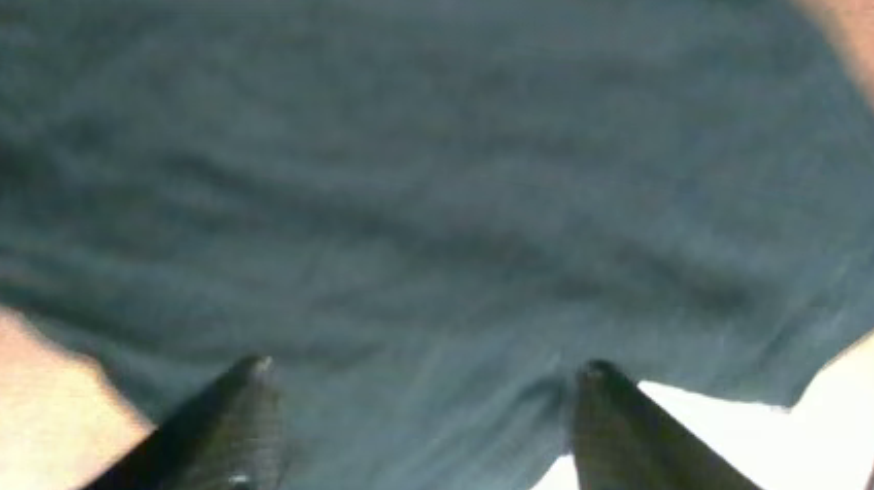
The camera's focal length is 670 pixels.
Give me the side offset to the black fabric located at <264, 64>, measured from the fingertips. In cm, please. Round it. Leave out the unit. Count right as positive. -6
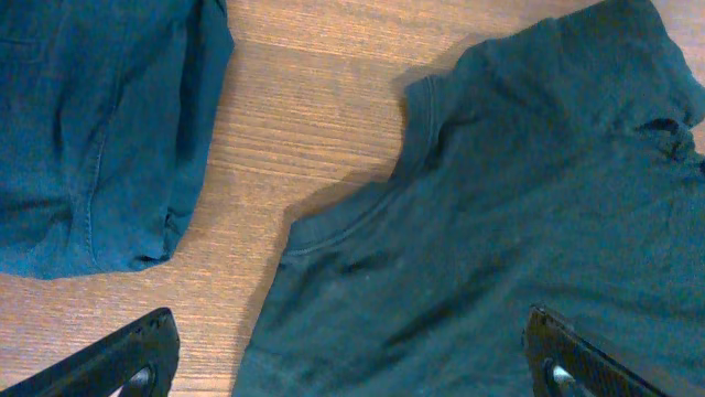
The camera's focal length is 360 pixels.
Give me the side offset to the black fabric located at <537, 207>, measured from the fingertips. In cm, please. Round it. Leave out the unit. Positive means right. 14
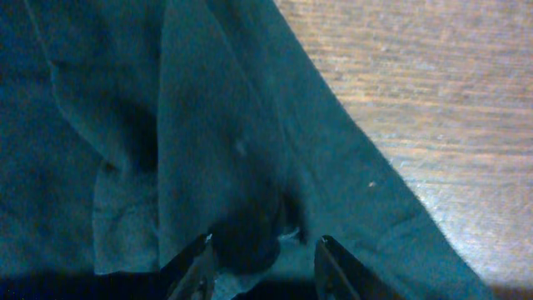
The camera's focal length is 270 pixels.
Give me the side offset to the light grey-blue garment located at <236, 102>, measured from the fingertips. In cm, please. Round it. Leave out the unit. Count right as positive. -1
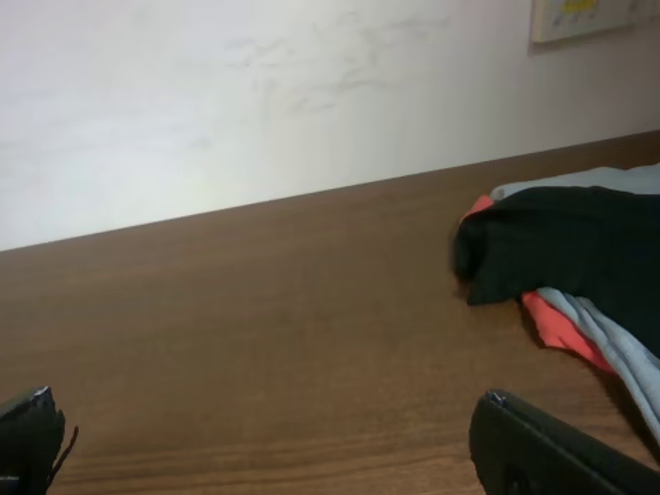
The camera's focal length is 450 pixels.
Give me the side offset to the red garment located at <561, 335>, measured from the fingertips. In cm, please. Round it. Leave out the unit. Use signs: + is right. 20
